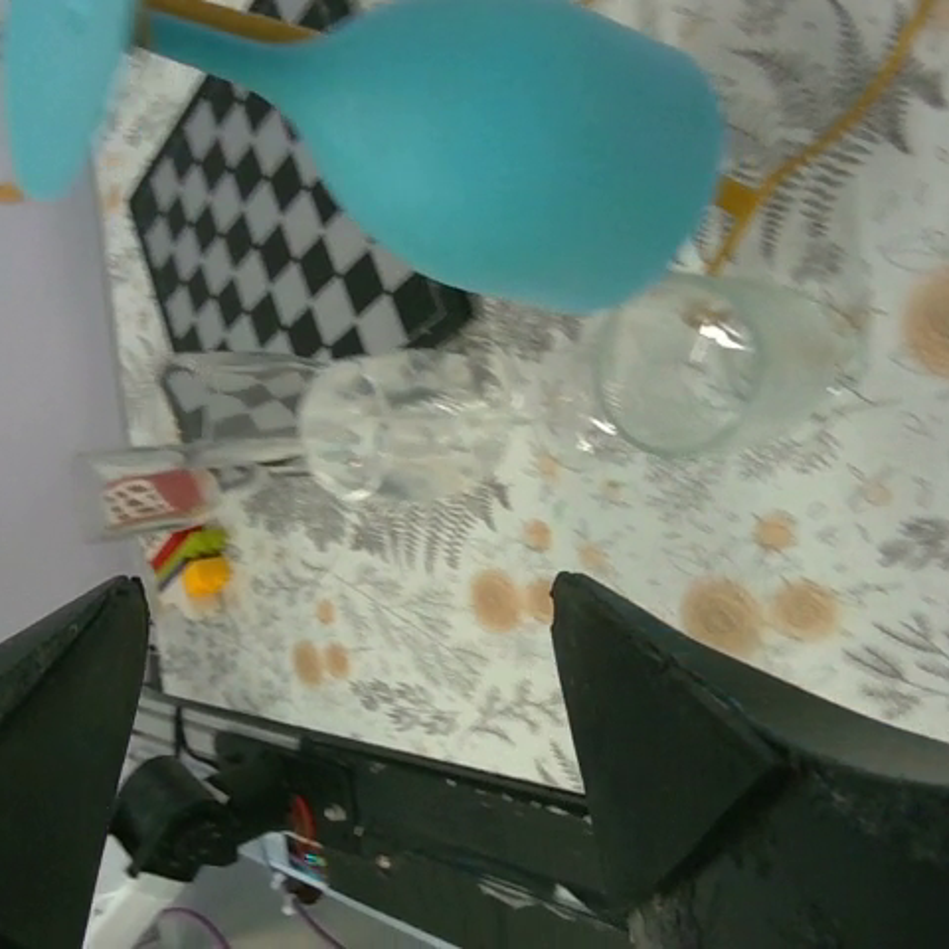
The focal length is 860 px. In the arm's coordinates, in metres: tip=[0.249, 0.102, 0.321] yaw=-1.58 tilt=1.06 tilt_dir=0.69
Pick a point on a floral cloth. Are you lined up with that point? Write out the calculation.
Floral cloth: at (922, 554)
Going straight down, the gripper lands at: (930, 455)
Error right in the picture ≈ 0.000 m
Error up in the picture ≈ -0.042 m
Picture right, in the arm's axes = (cos(yaw), sin(yaw)) = (cos(-1.58), sin(-1.58)) = (-0.009, -1.000)
Picture up, in the arm's axes = (-sin(yaw), cos(yaw)) = (1.000, -0.009)
Move = error right * picture right + error up * picture up = 0.000 * (-0.009, -1.000) + (-0.042) * (1.000, -0.009) = (-0.042, 0.000) m
New position = tip + move = (0.249, 0.102) + (-0.042, 0.000) = (0.207, 0.102) m
Distance to move = sqrt((-0.042)^2 + 0.000^2) = 0.042 m
Lined up (within 0.02 m)? 0.042 >= 0.02, so no
